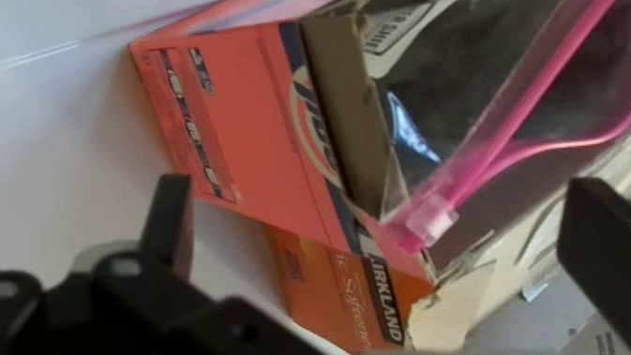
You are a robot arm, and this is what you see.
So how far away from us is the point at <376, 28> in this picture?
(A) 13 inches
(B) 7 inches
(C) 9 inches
C
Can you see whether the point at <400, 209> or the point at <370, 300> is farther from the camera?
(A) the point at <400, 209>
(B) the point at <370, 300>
B
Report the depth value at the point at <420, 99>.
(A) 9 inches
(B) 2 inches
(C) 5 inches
A
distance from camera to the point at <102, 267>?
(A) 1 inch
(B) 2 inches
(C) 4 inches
C
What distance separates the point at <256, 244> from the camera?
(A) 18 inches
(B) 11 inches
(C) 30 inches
A
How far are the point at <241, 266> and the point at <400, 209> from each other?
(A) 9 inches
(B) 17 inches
A
